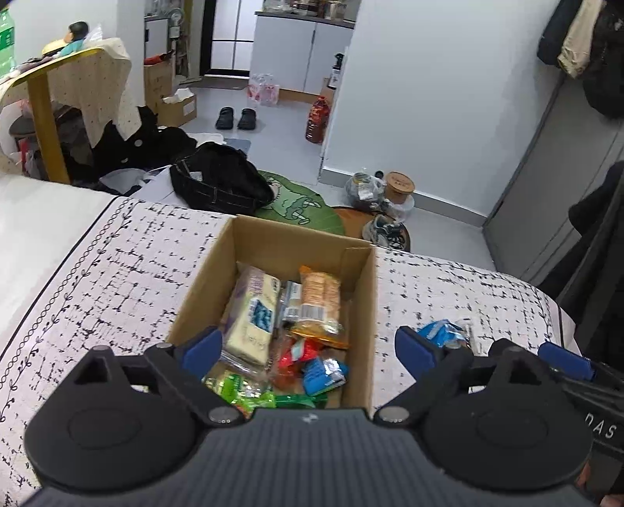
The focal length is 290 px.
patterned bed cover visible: YES
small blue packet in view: YES
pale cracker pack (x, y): (x=254, y=316)
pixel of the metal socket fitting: not found
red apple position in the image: not in the image
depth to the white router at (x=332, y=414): can't see any white router
